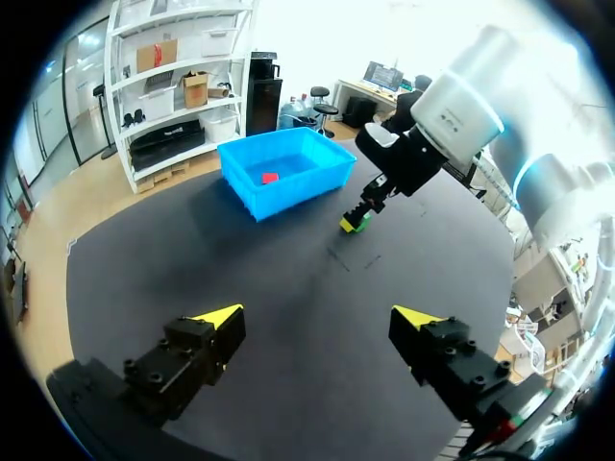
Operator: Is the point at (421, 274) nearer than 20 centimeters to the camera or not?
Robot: No
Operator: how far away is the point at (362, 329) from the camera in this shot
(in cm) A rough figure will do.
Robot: Maybe 24 centimeters.
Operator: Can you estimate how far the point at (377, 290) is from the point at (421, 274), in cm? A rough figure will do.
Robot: Best guess: 10 centimeters.
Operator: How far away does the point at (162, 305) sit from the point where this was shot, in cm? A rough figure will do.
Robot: The camera is 20 centimeters from the point at (162, 305).
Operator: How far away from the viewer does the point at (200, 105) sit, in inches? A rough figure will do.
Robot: I'd estimate 43 inches.
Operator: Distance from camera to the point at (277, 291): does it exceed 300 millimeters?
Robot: No
